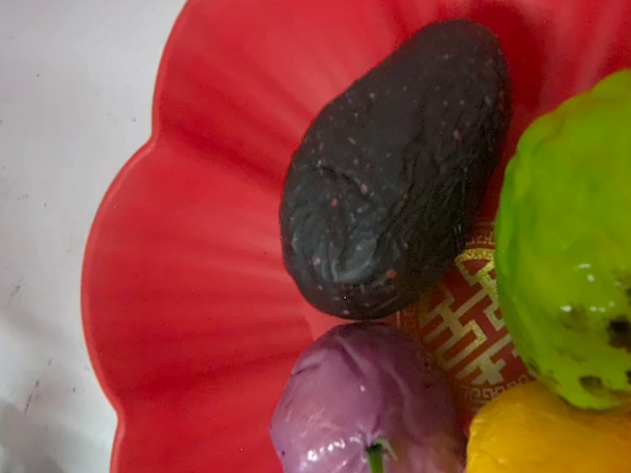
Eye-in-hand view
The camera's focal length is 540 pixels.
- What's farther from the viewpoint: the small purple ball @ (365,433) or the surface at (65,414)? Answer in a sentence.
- Of the pair the small purple ball @ (365,433) and the surface at (65,414), the one farther out is the surface at (65,414).
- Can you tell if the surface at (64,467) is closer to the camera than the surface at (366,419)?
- No
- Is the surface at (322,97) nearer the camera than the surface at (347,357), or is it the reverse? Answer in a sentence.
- Between the surface at (322,97) and the surface at (347,357), the one more in the foreground is the surface at (347,357).
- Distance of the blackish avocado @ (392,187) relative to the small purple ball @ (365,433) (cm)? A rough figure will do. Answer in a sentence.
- The distance of the small purple ball @ (365,433) from the blackish avocado @ (392,187) is about 6cm.
